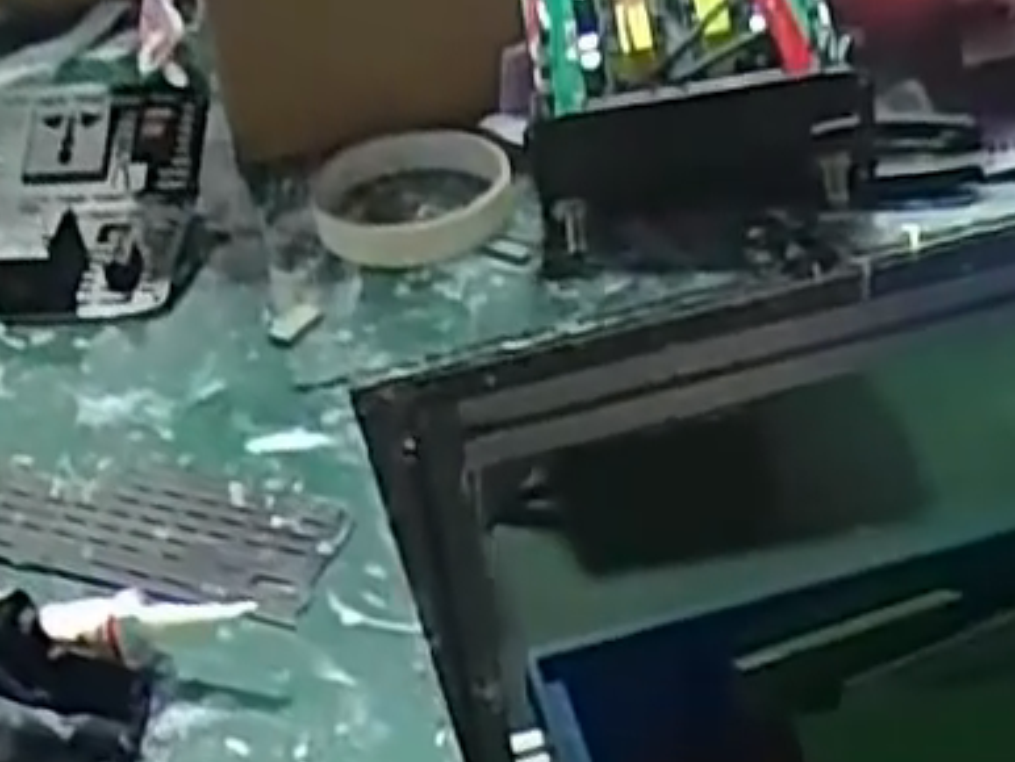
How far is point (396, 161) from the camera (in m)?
0.665
